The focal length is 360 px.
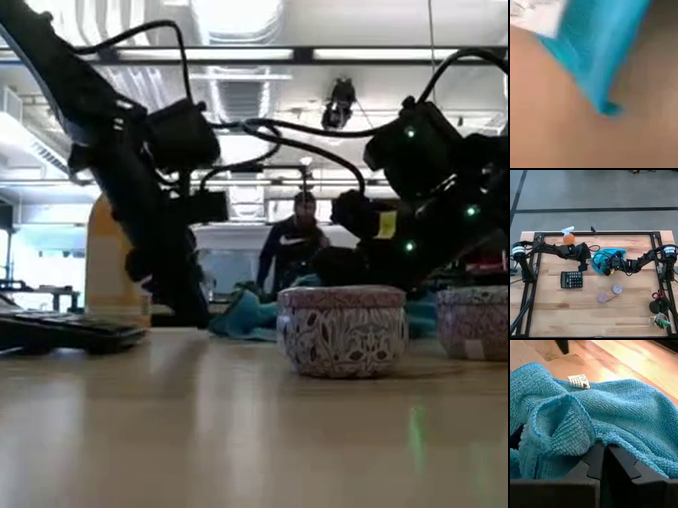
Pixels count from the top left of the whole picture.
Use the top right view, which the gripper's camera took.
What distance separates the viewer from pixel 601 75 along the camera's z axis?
11.7cm

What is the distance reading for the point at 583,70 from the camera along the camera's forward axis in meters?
0.13

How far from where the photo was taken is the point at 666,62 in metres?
0.13

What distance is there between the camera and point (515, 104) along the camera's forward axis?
13.3 cm

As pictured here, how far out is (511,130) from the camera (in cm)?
13.2

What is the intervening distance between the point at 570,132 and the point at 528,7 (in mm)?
47

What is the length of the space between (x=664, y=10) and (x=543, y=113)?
0.188ft

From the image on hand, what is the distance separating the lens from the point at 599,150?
0.421 ft

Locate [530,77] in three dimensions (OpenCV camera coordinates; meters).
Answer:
(-0.023, -0.002, 0.133)

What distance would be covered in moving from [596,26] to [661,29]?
0.02 metres

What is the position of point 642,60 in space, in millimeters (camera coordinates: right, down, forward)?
(17, -8, 130)

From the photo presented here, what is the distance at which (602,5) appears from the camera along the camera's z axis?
0.13 m

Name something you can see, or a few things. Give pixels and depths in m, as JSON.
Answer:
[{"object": "small white tag", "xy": [535, 3], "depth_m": 0.127}]

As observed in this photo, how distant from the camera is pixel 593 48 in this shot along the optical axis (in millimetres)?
127
